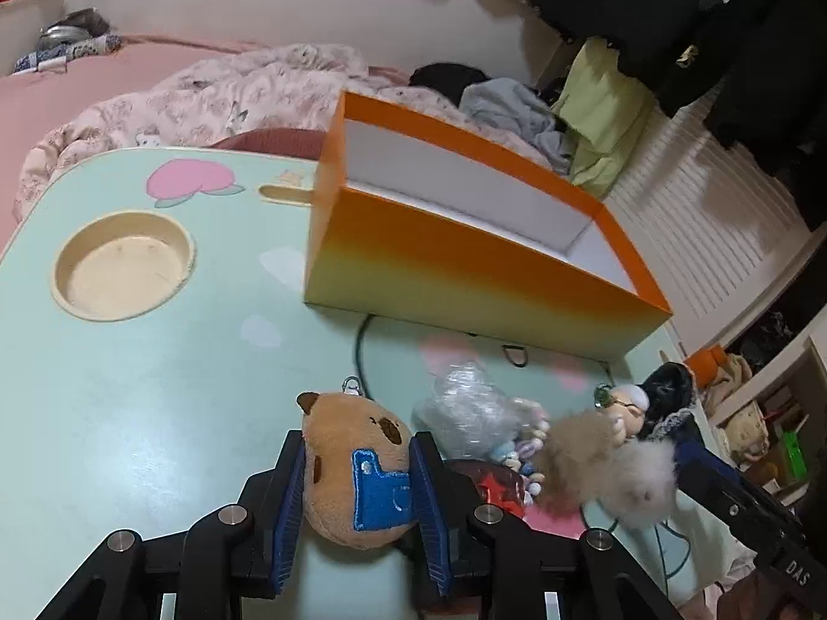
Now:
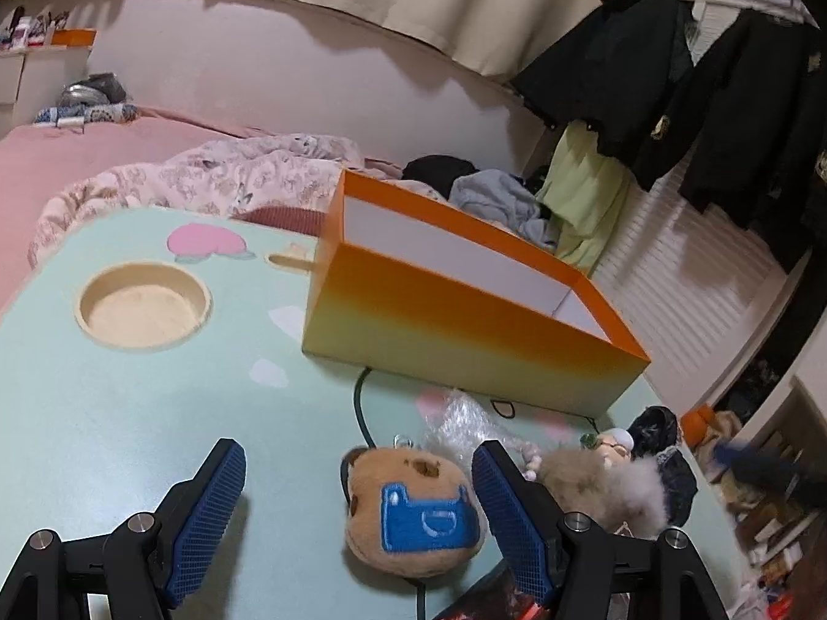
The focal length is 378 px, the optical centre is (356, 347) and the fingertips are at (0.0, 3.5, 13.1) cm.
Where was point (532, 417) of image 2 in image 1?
[545, 364]
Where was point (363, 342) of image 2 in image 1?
[366, 290]
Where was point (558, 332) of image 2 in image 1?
[575, 279]
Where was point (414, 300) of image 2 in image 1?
[421, 242]
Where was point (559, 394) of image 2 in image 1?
[574, 339]
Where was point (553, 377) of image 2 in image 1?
[570, 323]
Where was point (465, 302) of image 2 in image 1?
[480, 245]
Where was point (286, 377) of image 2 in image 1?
[280, 334]
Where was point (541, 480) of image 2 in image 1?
[552, 454]
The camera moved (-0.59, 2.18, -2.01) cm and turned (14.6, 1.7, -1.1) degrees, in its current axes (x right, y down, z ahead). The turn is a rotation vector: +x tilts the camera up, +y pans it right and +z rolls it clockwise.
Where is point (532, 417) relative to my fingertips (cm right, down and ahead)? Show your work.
Same point in image 1: (545, 364)
Lens distortion: too large to triangulate
Depth by eye ≈ 24.0 cm
Right of the camera ≈ 12.3 cm
Down from the camera ≈ 4.9 cm
From the fingertips = (right, down, depth) − fingertips = (12.3, 4.9, 24.0) − (0.0, 3.5, 13.1) = (12.3, 1.4, 10.9) cm
Between the fingers? no
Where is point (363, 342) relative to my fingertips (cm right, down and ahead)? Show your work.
Same point in image 1: (366, 290)
Lens distortion: small
Without the rotation = (366, 290) rotated by (-14.6, -1.7, 1.1) degrees = (355, 387)
Shift in y = 387 − 342 = 45 px
Pixels from centre = 387 − 347 = 40 px
Depth = (focal length × move down − pixels from centre × move ahead) ÷ shift = (378 × 2.18 − 40 × (-2.01)) ÷ 45 = (824.04 − (-80.4)) ÷ 45 = 904.44 ÷ 45 = 20.1 cm
Right of the camera = (x − centre x) × depth ÷ focal length = (363 − 356) × 20.1 ÷ 378 = 0.4 cm
Down from the camera = (y − centre y) × depth ÷ focal length = (342 − 347) × 20.1 ÷ 378 = -0.3 cm
From the fingertips = (right, down, depth) − fingertips = (0.4, -0.3, 20.1) − (0.0, 3.5, 13.1) = (0.4, -3.8, 7.0) cm
Between the fingers? no
